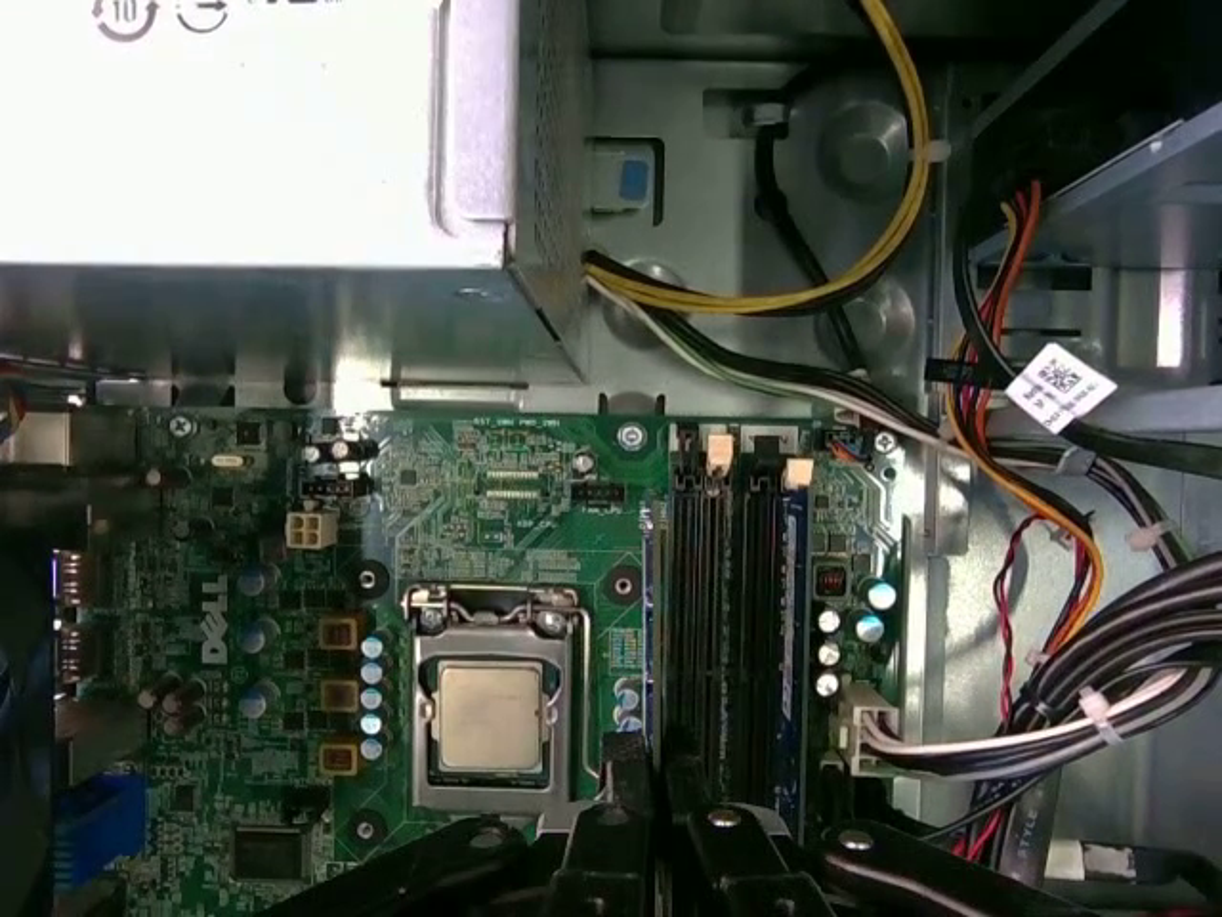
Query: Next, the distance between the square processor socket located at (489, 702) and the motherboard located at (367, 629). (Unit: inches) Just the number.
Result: 1.6
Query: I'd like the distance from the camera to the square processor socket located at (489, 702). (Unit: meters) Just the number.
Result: 0.215
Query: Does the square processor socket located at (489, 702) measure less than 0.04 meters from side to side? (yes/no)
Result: yes
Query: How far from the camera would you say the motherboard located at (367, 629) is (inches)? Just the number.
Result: 8.7
